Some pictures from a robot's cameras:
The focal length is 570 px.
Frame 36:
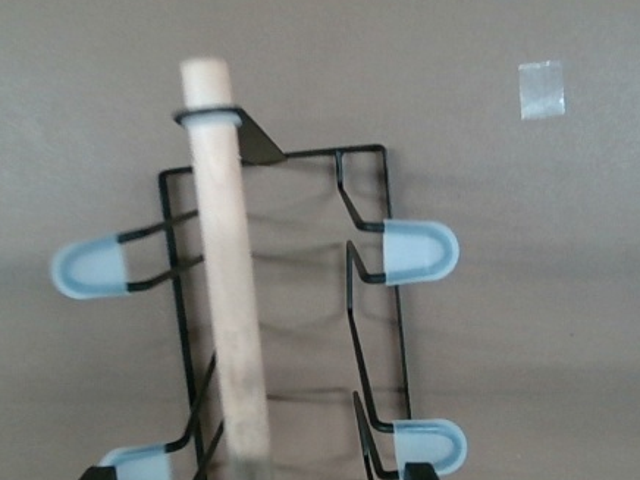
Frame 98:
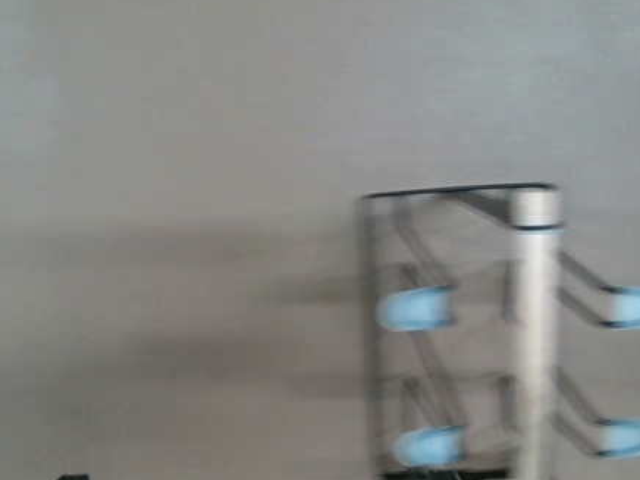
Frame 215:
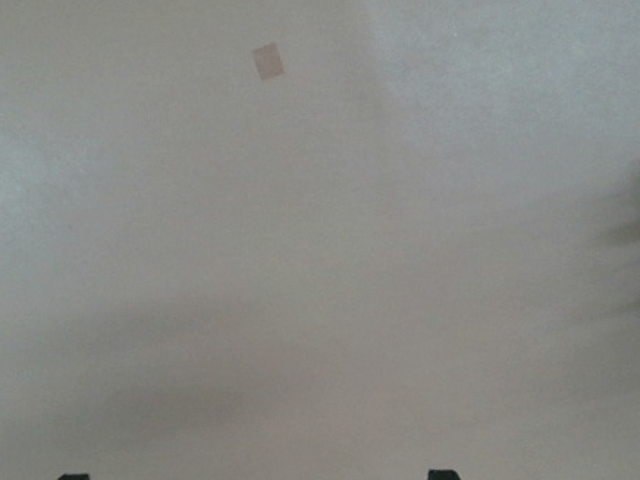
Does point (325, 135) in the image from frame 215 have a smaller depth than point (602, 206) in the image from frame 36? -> No.
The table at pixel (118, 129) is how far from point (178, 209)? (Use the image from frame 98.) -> Around 0.072 m.
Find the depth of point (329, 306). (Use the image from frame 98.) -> Around 0.429 m.
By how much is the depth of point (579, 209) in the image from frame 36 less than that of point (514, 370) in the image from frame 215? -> 0.248 m.
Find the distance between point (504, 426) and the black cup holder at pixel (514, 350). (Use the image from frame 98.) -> Around 0.063 m.
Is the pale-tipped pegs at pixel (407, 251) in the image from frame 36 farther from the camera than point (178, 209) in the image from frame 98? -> No.
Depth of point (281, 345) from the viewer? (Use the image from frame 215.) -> Around 0.570 m.
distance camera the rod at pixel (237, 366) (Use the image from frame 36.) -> Around 0.161 m.
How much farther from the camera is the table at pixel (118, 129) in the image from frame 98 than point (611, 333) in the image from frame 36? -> 0.080 m.
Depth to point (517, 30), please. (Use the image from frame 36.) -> Around 0.323 m.
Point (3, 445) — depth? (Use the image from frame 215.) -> Around 0.578 m.
